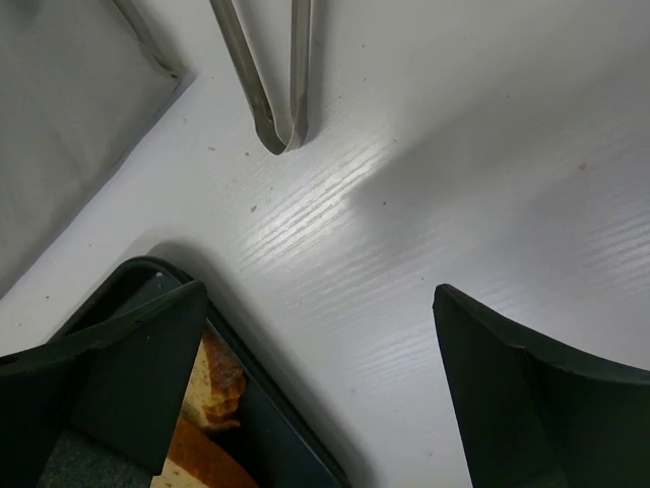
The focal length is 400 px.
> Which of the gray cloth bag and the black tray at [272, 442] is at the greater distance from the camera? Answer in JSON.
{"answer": "black tray"}
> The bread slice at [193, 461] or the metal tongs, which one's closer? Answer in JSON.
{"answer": "metal tongs"}
